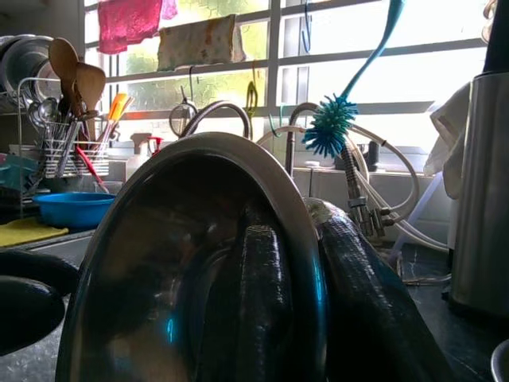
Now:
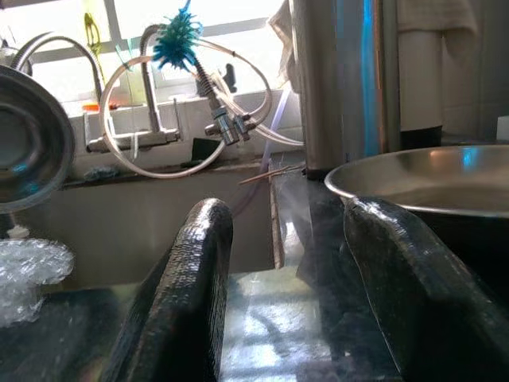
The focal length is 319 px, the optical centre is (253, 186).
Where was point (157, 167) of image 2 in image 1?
hidden
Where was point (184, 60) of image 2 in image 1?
[333, 146]
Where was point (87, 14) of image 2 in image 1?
[251, 82]
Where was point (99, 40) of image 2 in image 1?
[256, 105]
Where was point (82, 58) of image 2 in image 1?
[236, 118]
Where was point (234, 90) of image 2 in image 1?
[373, 169]
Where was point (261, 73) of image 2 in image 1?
[410, 166]
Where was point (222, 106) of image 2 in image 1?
[361, 196]
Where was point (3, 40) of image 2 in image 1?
[184, 98]
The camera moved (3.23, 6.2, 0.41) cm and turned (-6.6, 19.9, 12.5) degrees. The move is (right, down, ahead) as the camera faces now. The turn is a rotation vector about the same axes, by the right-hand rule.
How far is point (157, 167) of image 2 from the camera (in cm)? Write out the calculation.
Same point in image 1: hidden, so can't triangulate
Estimated depth ≈ 65.7 cm
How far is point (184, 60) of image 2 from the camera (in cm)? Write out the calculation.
Same point in image 1: (333, 146)
Lens distortion: small
With the camera's turn undone = (333, 146) rotated by (6.6, -19.9, -12.5) degrees = (207, 105)
Disparity in y = 105 - 60 = 45 px
Pixels from centre = 105 - 186 = -81 px
Depth = (focal length · move down - pixels from centre · move ahead) / disparity = (319 · 6.2 - (-81) · 0.41) / 45 = (1977.8 - (-33.21)) / 45 = 2011.01 / 45 = 44.7 cm
